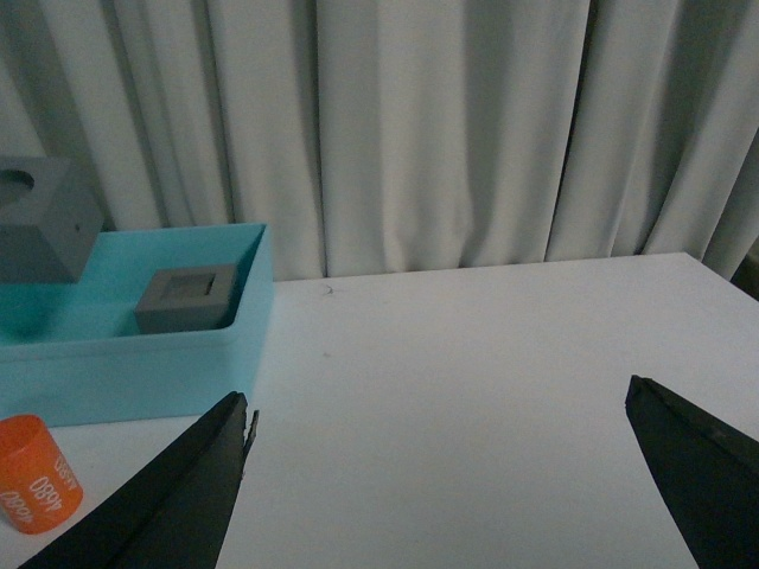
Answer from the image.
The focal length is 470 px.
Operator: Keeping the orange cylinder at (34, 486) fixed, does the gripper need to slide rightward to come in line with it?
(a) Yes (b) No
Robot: (b)
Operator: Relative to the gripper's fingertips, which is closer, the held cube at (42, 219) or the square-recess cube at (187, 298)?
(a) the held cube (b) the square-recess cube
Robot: (a)
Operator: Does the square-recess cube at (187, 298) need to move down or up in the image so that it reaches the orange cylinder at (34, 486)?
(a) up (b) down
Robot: (b)
